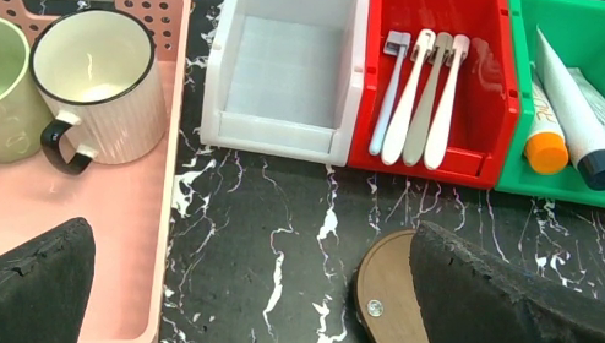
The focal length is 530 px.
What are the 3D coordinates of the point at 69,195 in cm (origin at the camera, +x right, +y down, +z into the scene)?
(-18.7, 1.9, 41.0)

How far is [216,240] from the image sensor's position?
16.30 inches

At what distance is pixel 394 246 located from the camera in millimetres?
404

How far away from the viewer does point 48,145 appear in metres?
0.341

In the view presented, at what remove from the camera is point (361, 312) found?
37.5cm

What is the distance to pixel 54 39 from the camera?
374 mm

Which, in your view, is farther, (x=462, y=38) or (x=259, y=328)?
(x=462, y=38)

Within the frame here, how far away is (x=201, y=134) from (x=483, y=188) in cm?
23.2

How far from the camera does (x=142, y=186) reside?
1.384ft

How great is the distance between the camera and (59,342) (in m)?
0.118

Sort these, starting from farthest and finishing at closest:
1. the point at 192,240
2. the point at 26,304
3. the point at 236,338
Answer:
the point at 192,240 > the point at 236,338 > the point at 26,304

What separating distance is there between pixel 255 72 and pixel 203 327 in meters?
0.237

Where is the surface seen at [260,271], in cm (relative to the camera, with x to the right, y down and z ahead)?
(-3.3, 7.7, 40.7)

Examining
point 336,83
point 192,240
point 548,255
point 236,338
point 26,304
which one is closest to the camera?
point 26,304

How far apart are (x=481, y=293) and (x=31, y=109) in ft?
1.202

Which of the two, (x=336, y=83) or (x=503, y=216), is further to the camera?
(x=336, y=83)

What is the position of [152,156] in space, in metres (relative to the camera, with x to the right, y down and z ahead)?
(-0.126, -0.013, 0.436)

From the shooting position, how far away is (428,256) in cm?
13.6

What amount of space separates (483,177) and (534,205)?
0.068m

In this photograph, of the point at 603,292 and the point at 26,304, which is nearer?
the point at 26,304

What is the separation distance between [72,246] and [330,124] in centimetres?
36.3

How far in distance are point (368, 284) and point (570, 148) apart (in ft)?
0.631

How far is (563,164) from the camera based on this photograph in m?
0.413
